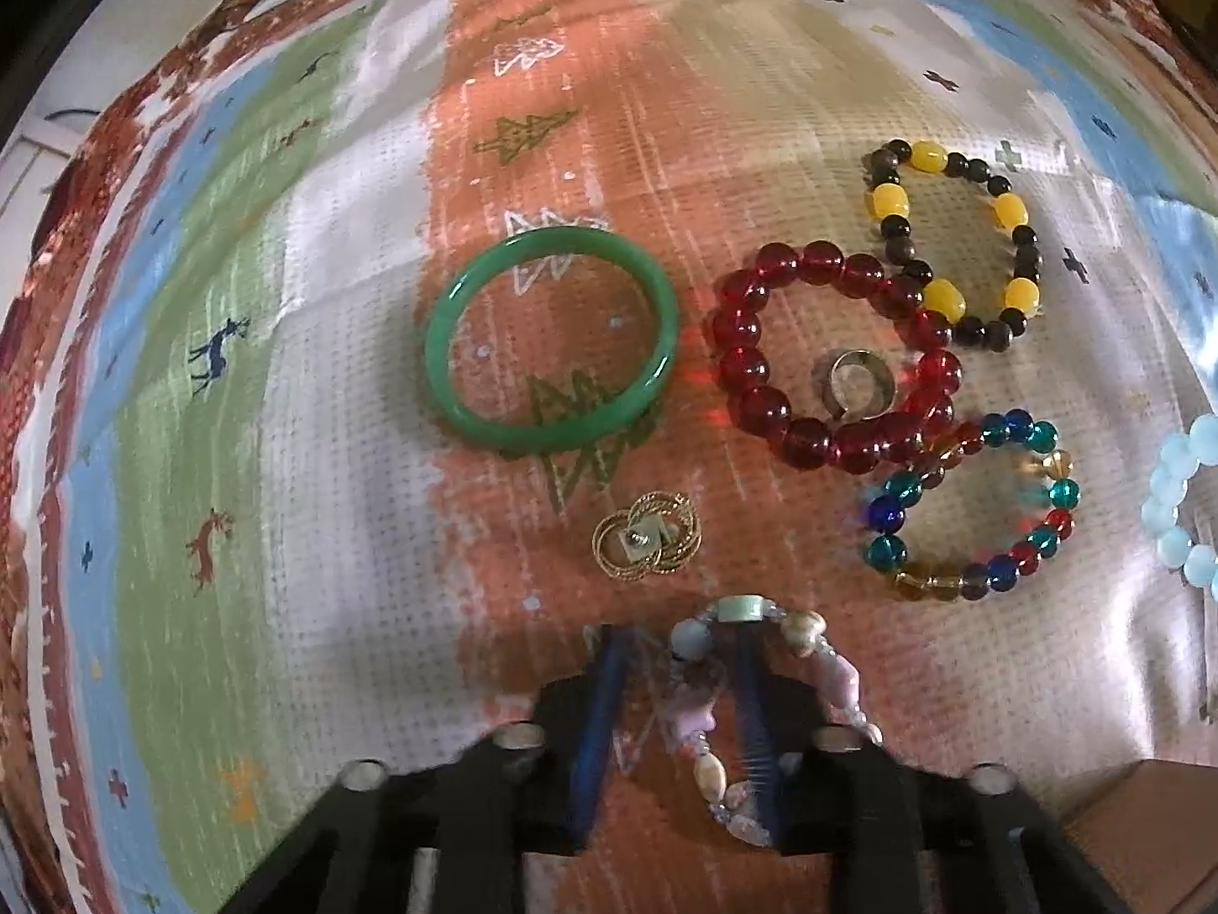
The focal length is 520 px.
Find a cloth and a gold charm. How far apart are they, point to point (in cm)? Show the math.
Cloth: pixel (264, 575), depth ≈ 11.9 cm
Gold charm: pixel (656, 534), depth ≈ 12.3 cm
Gap in the image plane ≈ 12.1 cm
Depth gap = 12.3 - 11.9 = 0.4 cm
Straight-line distance = sqrt(gap in the image plane^2 + depth gap^2) = sqrt(12.1^2 + 0.4^2) = 12.1 cm
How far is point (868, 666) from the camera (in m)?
0.116
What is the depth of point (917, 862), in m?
0.050
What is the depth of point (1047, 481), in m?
0.123
